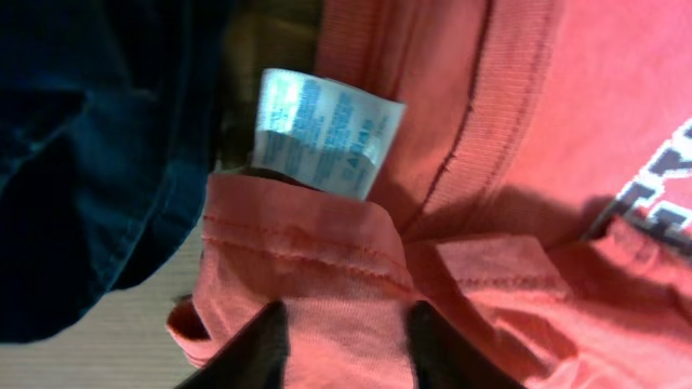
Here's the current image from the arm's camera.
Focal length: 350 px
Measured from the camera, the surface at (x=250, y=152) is 101 millimetres away.
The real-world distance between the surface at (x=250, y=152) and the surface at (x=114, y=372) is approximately 140 millimetres.
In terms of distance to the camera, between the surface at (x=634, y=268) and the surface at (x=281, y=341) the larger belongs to the surface at (x=634, y=268).
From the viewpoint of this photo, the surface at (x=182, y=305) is 138 millimetres away.
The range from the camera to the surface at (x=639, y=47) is 87 millimetres.
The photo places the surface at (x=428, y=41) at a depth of 86 millimetres.
